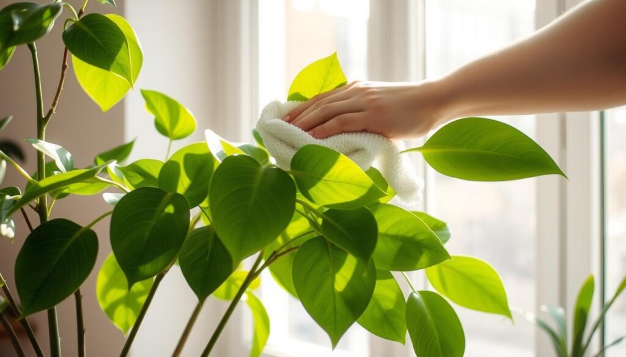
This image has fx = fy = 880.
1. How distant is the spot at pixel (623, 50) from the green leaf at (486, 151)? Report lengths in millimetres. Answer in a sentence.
They're about 193 mm apart.
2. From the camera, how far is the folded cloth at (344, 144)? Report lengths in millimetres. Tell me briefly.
1016 mm.
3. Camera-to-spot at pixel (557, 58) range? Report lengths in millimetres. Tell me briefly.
980 mm from the camera.
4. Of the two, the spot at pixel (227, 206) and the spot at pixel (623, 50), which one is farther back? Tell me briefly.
Farther: the spot at pixel (623, 50)
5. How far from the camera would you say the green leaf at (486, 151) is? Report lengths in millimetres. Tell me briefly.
Somewhere near 931 mm.
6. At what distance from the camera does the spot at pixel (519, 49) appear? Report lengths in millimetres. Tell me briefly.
996 mm or so.
